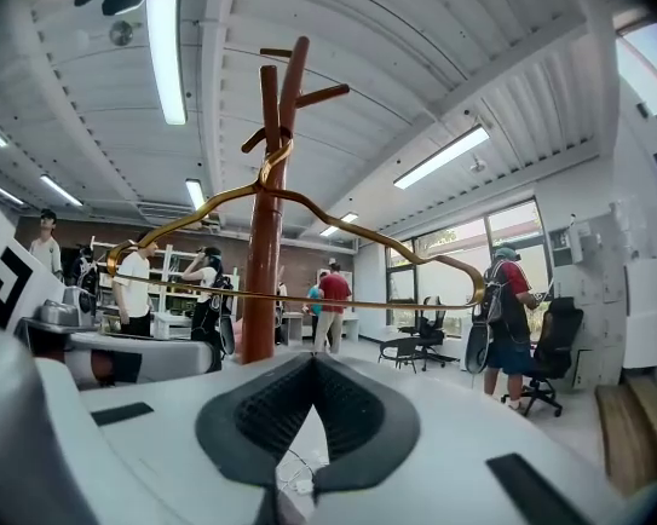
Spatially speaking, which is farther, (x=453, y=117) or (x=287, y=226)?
(x=287, y=226)

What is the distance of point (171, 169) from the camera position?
2.09 metres

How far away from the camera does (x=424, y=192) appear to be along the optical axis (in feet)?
9.53

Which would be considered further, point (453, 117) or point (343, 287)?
point (343, 287)

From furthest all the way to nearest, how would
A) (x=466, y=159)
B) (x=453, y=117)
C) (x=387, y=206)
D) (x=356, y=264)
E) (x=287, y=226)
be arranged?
1. (x=356, y=264)
2. (x=287, y=226)
3. (x=387, y=206)
4. (x=466, y=159)
5. (x=453, y=117)

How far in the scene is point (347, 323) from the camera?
4.70m

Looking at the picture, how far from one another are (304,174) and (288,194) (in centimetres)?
275.8

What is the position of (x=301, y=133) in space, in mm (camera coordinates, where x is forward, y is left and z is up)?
(1823, 290, 1478)

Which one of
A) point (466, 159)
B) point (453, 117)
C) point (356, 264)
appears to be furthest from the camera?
point (356, 264)

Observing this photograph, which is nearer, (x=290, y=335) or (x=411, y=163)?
(x=411, y=163)

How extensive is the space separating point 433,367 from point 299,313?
2.85 m

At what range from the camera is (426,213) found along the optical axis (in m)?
3.49

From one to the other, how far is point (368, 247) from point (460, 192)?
8.918 ft

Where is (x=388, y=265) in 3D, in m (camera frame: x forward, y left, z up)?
(4.717, -1.597, -0.080)

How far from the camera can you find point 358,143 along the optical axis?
77.46 inches

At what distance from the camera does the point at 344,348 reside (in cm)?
389.6

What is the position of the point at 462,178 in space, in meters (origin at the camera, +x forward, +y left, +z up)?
(2.363, -2.102, 1.299)

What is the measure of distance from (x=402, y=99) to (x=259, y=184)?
6.639ft

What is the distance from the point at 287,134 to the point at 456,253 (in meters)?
3.88

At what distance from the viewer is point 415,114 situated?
1.48m

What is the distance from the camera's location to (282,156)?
18.2 centimetres

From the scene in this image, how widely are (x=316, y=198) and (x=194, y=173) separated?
214.2 cm

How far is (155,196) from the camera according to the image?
2.69 m
